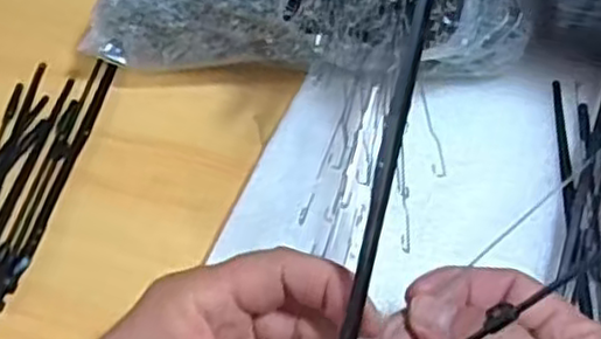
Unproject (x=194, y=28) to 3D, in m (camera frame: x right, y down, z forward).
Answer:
(-0.055, -0.073, 0.403)

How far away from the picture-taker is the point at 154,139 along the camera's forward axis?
41.0cm

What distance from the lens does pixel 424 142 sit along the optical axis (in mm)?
386

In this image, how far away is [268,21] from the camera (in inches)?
15.36

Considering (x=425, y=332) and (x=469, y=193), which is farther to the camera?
(x=469, y=193)

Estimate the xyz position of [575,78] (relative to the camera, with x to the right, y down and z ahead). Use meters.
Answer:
(0.144, -0.047, 0.405)

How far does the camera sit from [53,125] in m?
0.415

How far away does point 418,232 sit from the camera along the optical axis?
36.0 cm

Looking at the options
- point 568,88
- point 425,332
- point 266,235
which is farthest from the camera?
point 568,88

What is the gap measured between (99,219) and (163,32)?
100 mm

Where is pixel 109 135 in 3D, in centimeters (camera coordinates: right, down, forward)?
(-10.0, -1.9, 41.3)

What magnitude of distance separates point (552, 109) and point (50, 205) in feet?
0.836

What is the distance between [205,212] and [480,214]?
0.426 feet

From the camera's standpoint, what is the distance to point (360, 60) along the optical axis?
0.377m

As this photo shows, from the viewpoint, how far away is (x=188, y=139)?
409 mm

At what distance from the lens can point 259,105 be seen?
0.419 metres

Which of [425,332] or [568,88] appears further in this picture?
[568,88]

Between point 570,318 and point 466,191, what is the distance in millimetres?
104

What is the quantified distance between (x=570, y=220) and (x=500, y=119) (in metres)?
0.064

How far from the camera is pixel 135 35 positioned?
1.339ft

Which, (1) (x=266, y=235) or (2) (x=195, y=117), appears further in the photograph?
(2) (x=195, y=117)

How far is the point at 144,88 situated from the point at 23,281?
0.121 m

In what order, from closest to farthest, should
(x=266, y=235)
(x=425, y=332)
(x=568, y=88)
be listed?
(x=425, y=332), (x=266, y=235), (x=568, y=88)
